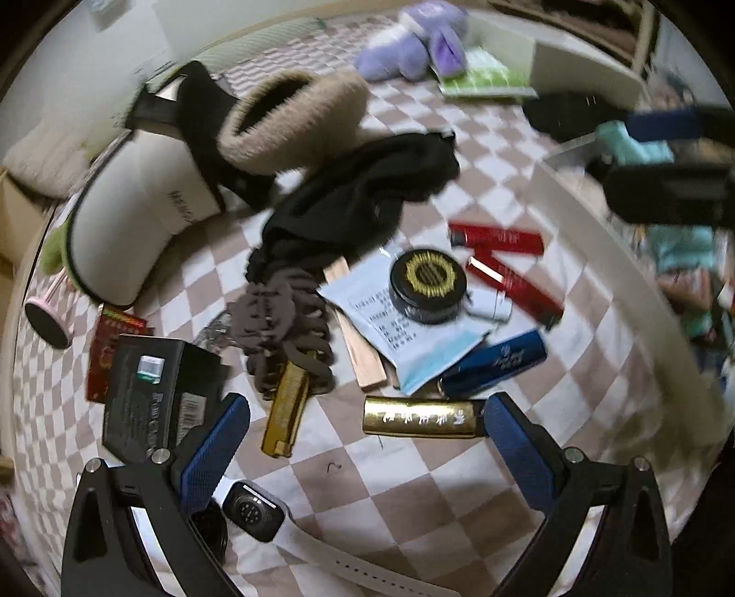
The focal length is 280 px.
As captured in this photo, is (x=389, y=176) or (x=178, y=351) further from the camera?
(x=389, y=176)

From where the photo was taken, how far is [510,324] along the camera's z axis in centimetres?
17.8

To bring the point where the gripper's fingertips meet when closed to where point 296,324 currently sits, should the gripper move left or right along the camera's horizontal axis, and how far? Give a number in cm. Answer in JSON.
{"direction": "left", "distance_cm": 4.0}

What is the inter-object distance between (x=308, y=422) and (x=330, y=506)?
0.193ft

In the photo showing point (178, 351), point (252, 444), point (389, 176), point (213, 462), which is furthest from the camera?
point (389, 176)

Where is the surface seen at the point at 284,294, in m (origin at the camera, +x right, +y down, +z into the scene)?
(-0.048, -0.012, 0.162)

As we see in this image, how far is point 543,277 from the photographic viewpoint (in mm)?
186

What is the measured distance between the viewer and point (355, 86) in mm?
187

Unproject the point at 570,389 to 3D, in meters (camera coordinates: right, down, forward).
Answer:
(0.142, 0.051, 0.152)

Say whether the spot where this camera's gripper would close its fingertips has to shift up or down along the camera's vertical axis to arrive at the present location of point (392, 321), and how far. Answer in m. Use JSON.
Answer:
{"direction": "up", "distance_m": 0.031}

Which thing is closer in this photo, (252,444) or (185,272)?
(252,444)

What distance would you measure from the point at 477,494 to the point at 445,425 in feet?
0.17

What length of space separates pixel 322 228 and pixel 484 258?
0.393 ft

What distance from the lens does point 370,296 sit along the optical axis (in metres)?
0.18

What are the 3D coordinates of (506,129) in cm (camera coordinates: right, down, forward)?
(17.9, -23.6, 26.9)

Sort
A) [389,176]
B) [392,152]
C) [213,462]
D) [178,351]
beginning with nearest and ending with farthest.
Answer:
[213,462] → [178,351] → [389,176] → [392,152]

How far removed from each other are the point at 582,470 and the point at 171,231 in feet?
1.08

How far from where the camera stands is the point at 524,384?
161mm

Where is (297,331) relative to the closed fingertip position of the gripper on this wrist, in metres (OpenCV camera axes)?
(-0.040, -0.025, 0.034)

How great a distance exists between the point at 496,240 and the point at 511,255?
0.058 feet

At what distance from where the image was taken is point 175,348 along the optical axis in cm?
14.6

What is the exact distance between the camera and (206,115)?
194 mm

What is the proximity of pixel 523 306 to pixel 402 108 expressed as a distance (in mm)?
303

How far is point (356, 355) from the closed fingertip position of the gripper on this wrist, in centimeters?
4.7

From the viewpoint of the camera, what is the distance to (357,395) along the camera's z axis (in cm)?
17.8

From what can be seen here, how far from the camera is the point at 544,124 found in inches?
9.78

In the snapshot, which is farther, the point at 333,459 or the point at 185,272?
the point at 185,272
